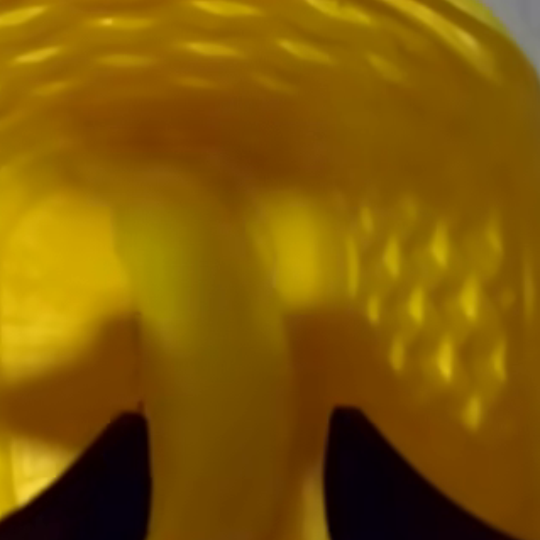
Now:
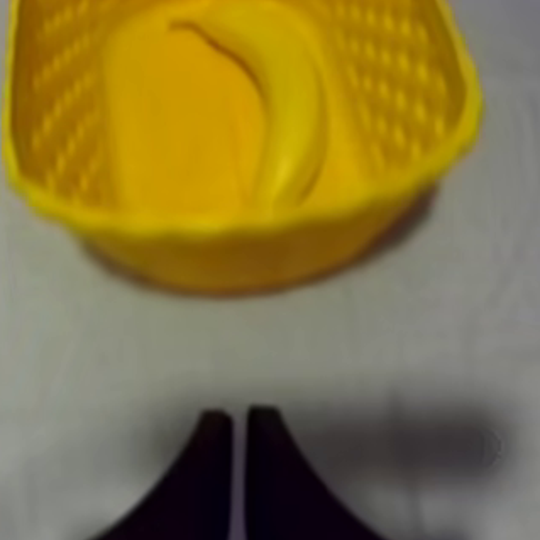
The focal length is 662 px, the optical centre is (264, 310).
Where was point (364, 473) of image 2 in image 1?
out of view
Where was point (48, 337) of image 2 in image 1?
out of view
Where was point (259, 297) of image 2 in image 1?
out of view
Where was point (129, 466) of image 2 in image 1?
out of view
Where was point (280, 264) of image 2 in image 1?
out of view
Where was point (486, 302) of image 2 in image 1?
out of view
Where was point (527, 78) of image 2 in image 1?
out of view
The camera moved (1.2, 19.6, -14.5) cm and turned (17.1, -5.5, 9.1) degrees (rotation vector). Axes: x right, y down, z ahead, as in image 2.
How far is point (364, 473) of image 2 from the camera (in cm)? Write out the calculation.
Match in image 1: out of view, so can't triangulate
Estimated depth ≈ 28.4 cm
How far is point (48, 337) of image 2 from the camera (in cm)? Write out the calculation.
Match in image 1: out of view, so can't triangulate
Estimated depth ≈ 30.0 cm
